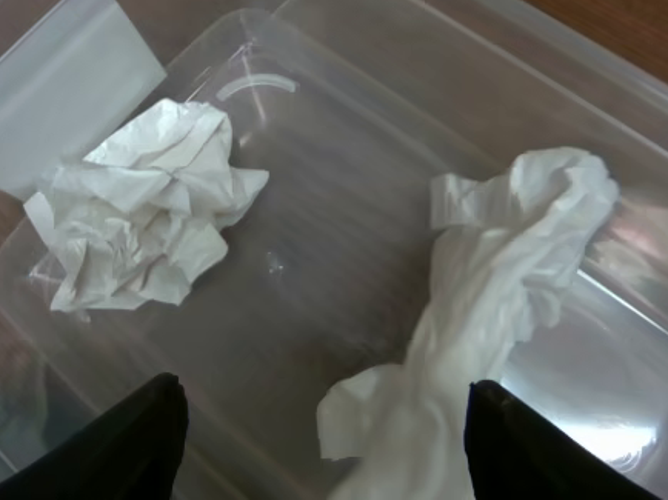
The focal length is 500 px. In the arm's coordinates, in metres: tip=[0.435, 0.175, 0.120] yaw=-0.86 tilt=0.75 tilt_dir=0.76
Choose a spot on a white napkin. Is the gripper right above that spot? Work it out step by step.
White napkin: at (130, 208)
Going straight down, the gripper lands at: (337, 388)
Offset right in the image ~ -0.064 m
Offset up in the image ~ 0.055 m
Image right, in the arm's axes = (cos(yaw), sin(yaw)) = (cos(-0.86), sin(-0.86)) = (0.652, -0.758)
Image up, in the arm's axes = (-sin(yaw), cos(yaw)) = (0.758, 0.652)
Move = offset right * image right + offset up * image up = -0.064 * (0.652, -0.758) + 0.055 * (0.758, 0.652) = (0.000, 0.084) m
Target = tip + move = (0.435, 0.175) + (0.000, 0.084) = (0.435, 0.259) m
Length of the move = sqrt(0.000**2 + 0.084**2) = 0.084 m
Lined up (within 0.02 m)? 0.084 >= 0.02, so no
